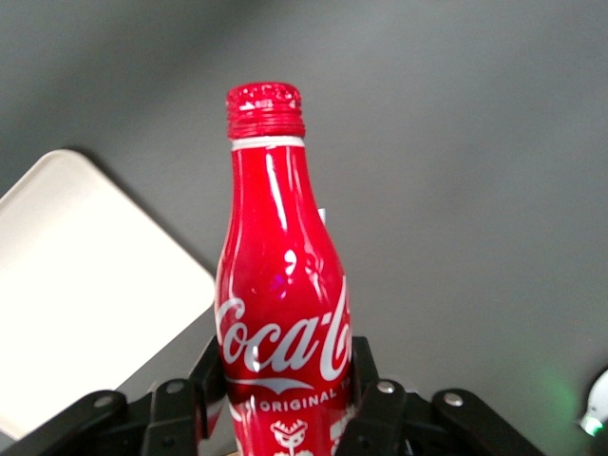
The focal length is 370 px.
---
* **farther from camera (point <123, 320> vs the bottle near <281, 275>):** Point <123, 320>.
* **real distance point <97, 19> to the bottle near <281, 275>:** 17 in.
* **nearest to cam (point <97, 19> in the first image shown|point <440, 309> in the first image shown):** Point <97, 19> in the first image shown.
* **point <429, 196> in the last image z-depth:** 19 in.
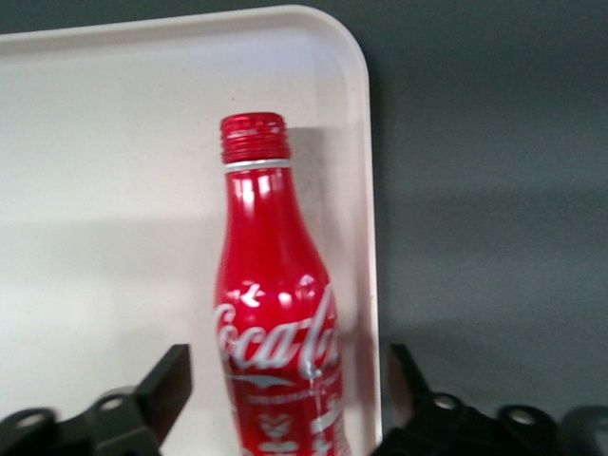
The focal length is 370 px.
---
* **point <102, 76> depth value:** 7 in.
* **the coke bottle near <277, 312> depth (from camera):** 5 in.
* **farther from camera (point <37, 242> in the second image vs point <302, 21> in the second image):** Point <37, 242> in the second image.
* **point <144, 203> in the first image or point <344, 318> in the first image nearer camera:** Point <344, 318> in the first image.
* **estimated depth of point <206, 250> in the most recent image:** 8 in.
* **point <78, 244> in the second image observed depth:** 8 in.
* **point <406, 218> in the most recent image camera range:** 7 in.
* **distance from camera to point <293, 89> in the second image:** 7 in.
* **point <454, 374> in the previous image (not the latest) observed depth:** 22 in.
